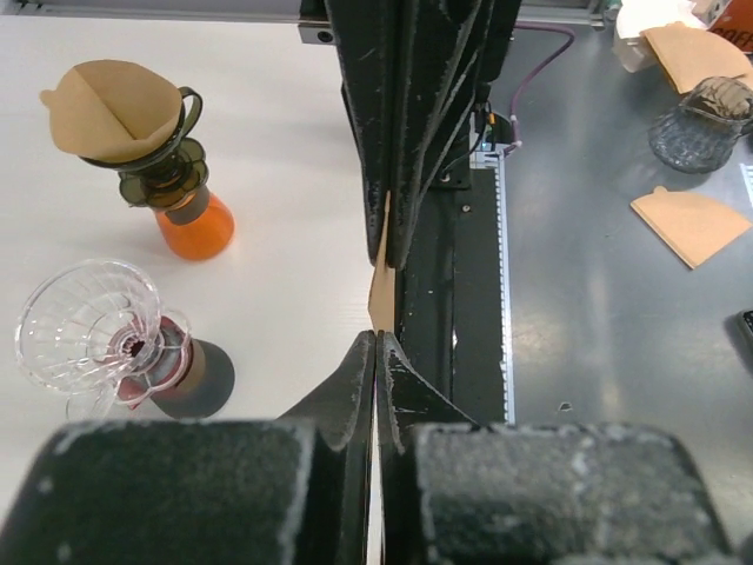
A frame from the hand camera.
* **viewer distance to the brown paper coffee filter at (113,108):** 43 cm
* **breadth of the brown paper coffee filter at (113,108):** 11 cm
